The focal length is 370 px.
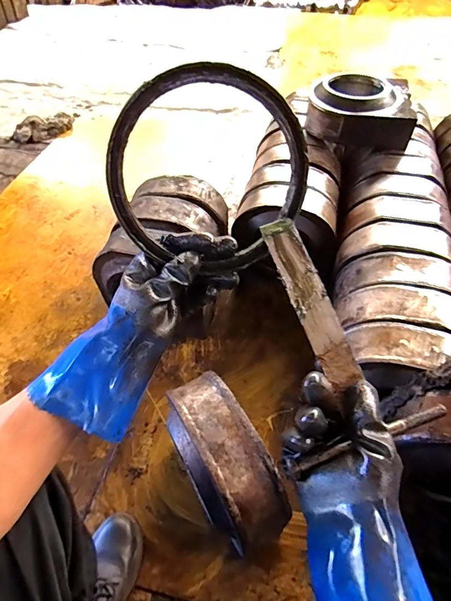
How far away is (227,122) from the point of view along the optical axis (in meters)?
1.833

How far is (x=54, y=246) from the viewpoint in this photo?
4.306 ft

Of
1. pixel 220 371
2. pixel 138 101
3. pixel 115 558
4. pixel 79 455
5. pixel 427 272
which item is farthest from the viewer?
pixel 220 371

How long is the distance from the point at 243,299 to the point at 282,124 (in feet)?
2.614

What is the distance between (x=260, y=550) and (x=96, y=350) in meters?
0.607

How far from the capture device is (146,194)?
1.003m

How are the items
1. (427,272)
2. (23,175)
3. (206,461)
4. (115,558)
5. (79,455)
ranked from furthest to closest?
(23,175) → (79,455) → (427,272) → (115,558) → (206,461)

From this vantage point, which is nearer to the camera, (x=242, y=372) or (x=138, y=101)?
(x=138, y=101)

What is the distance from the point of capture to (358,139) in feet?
3.632

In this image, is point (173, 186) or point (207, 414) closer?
point (207, 414)

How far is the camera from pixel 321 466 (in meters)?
0.323

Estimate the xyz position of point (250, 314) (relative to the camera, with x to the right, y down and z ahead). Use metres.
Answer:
(0.076, 0.043, 1.121)

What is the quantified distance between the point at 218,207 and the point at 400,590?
35.95 inches

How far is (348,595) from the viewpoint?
26.5 cm

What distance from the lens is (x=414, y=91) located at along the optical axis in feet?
7.320

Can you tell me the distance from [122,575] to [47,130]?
1908 mm

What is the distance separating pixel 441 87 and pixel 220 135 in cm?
142.4

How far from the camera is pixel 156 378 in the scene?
97.8cm

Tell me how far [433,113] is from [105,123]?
1.840 meters

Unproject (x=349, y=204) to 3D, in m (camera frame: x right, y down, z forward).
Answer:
(0.347, -0.268, 1.025)

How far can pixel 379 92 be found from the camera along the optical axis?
3.582 feet

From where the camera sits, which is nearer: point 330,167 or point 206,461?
point 206,461

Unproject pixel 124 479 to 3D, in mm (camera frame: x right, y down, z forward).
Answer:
(-227, 401, 821)
